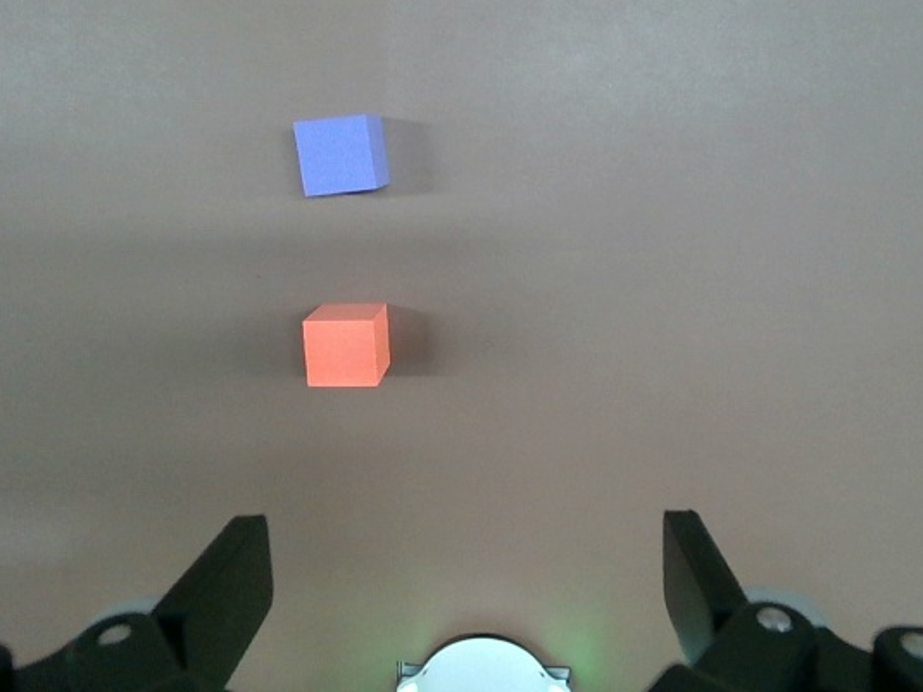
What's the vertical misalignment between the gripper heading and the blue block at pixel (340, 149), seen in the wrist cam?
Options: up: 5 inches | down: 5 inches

up: 5 inches

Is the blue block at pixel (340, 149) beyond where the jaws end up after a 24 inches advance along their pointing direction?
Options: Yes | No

No

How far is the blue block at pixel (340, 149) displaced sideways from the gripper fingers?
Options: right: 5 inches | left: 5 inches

left: 5 inches

